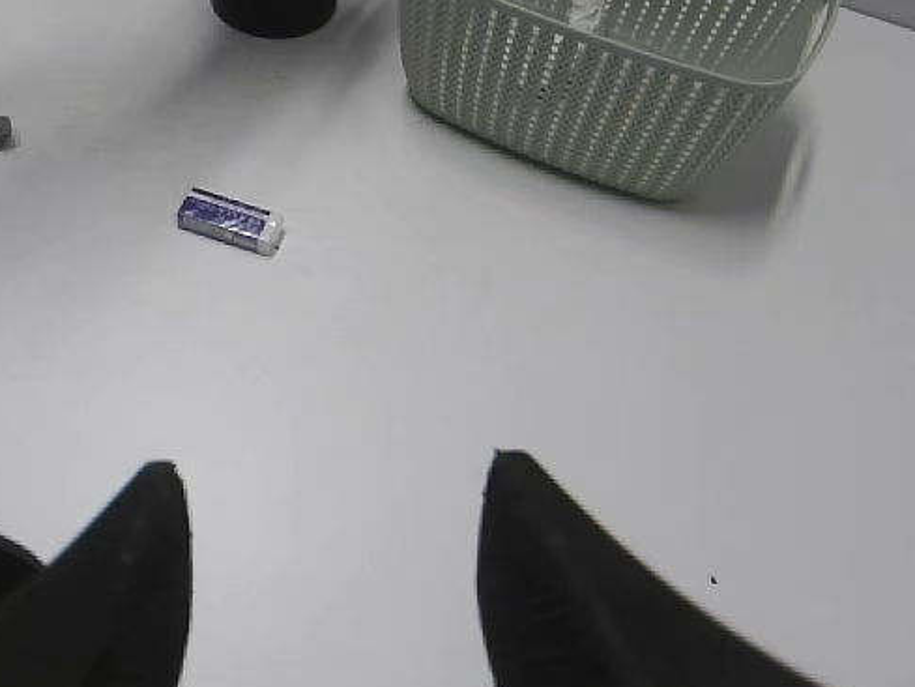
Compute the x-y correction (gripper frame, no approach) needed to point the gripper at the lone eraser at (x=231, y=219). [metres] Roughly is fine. 0.05 m to the left, 0.06 m down
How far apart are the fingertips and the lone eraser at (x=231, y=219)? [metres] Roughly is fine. approx. 0.33 m
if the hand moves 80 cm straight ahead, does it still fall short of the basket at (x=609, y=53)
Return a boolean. false
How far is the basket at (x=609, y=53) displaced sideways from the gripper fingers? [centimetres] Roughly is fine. 13 cm to the right
